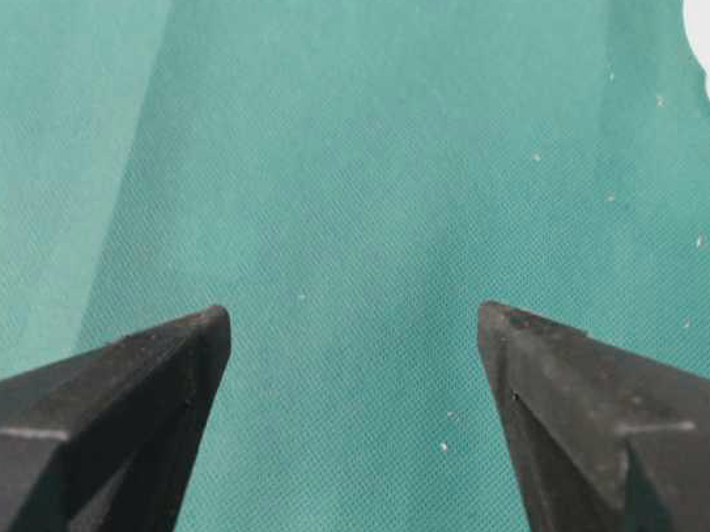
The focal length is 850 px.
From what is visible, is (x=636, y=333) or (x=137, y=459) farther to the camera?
(x=636, y=333)

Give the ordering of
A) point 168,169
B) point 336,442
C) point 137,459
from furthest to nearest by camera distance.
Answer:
point 168,169, point 336,442, point 137,459

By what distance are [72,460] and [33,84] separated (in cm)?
20.7

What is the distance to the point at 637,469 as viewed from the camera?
0.275 feet

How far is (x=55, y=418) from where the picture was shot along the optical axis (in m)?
0.093

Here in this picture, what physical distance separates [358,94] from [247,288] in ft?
0.246

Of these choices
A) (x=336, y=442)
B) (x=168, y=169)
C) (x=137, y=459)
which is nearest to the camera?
(x=137, y=459)

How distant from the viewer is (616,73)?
0.934ft

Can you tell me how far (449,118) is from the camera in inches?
10.79

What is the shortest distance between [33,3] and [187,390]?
0.198 meters

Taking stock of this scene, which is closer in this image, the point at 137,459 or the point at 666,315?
the point at 137,459

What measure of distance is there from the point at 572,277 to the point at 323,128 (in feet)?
0.294

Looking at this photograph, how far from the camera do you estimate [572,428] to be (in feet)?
0.340

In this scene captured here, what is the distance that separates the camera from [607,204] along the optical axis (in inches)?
10.48

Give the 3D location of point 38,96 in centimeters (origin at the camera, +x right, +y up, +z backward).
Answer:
(-9.9, 5.3, -26.7)

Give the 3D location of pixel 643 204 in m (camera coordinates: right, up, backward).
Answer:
(0.091, 0.019, -0.267)

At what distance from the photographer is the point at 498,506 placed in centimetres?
22.9

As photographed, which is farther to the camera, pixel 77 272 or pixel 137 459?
pixel 77 272

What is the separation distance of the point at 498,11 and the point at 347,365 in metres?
0.135

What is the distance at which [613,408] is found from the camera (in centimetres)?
9.5

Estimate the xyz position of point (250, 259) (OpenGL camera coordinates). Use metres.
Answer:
(-0.031, 0.002, -0.251)

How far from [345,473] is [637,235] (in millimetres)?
116

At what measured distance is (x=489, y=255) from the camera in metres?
0.257
